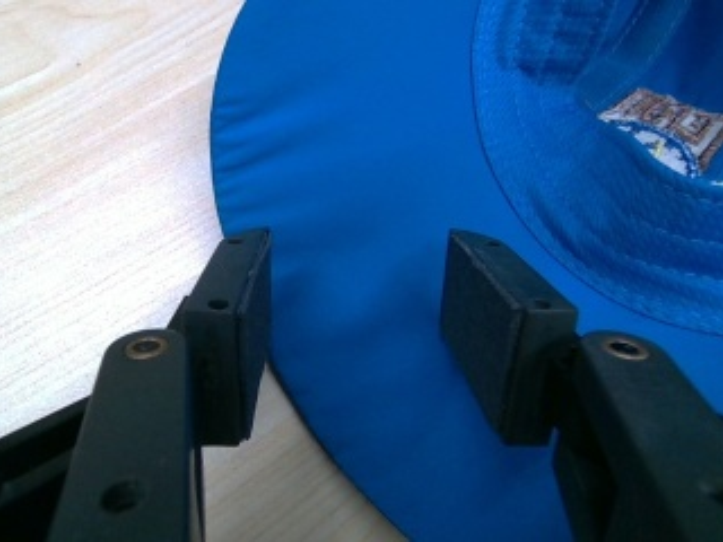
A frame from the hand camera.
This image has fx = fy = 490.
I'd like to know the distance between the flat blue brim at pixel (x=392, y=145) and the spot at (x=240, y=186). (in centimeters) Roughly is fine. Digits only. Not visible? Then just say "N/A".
4
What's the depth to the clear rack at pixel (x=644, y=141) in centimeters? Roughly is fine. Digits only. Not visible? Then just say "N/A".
N/A
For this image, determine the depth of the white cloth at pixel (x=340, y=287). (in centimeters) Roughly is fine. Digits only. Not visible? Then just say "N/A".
N/A
